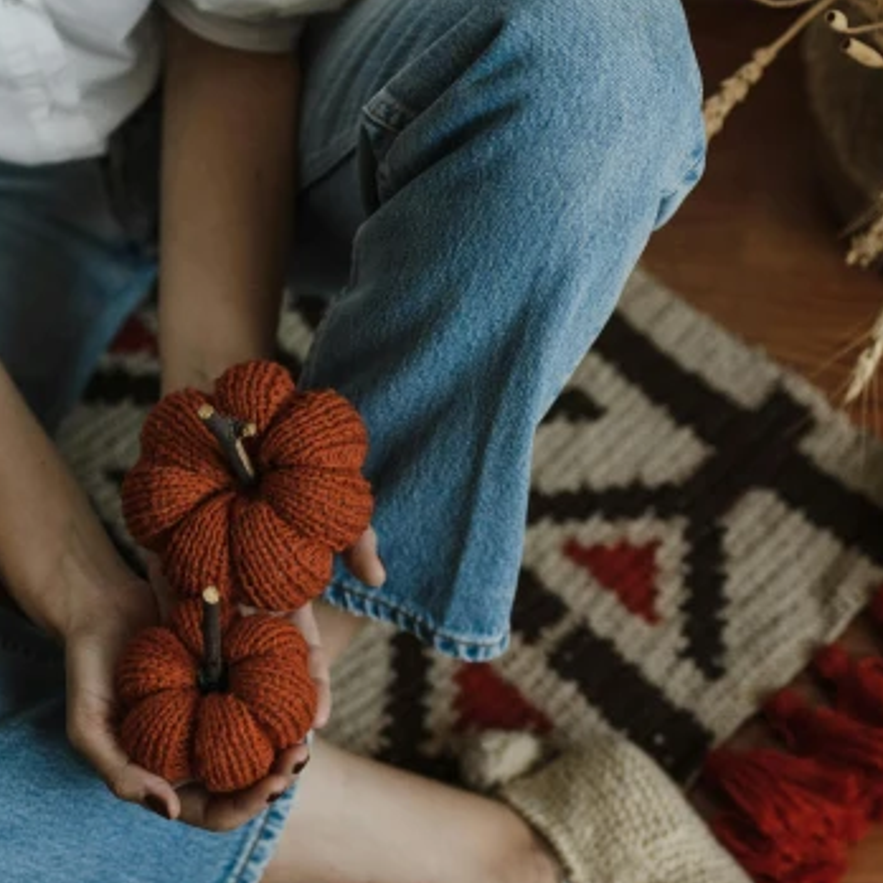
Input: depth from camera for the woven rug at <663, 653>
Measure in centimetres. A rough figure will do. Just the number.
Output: 151
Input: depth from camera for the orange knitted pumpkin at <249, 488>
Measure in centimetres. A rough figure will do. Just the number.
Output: 111
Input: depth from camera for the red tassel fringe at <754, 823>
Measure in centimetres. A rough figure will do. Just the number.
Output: 145
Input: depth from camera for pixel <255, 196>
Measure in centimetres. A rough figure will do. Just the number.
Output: 131
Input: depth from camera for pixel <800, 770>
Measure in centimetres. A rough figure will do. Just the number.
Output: 146
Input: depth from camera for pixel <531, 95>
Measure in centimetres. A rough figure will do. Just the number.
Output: 117
